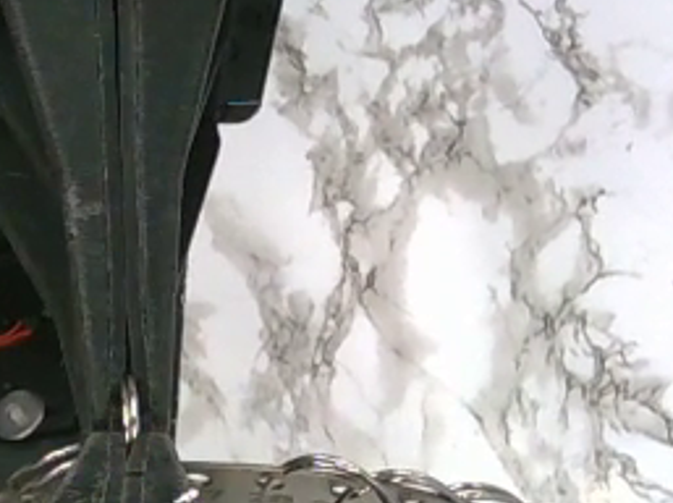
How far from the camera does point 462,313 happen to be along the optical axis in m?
0.52

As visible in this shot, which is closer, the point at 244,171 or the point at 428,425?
the point at 428,425

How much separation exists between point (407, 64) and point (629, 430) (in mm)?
275

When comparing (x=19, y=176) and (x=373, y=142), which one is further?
(x=373, y=142)

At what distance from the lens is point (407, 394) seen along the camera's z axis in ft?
1.61

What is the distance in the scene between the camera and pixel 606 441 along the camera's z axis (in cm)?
45.7

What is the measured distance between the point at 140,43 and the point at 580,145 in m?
0.45

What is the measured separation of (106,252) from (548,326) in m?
0.38

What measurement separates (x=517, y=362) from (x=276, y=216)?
164 millimetres

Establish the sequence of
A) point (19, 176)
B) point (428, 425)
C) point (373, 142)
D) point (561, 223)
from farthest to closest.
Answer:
point (373, 142)
point (561, 223)
point (428, 425)
point (19, 176)

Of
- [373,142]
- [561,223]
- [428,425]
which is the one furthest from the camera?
[373,142]

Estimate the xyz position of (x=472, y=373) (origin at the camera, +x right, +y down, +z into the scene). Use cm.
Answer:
(6.2, 5.7, 49.1)

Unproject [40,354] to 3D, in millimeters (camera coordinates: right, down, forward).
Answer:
(-160, 56, 541)

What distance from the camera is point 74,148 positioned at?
14.6cm

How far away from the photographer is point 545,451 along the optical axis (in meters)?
0.46

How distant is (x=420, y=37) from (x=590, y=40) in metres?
0.10

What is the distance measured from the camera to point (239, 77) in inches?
8.12

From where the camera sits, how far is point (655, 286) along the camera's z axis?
1.648 ft

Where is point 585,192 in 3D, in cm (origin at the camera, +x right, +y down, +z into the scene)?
(12.3, -2.9, 54.8)

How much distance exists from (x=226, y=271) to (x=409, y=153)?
122mm

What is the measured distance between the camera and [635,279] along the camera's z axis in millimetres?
508

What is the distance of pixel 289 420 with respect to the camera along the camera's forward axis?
49.4 cm
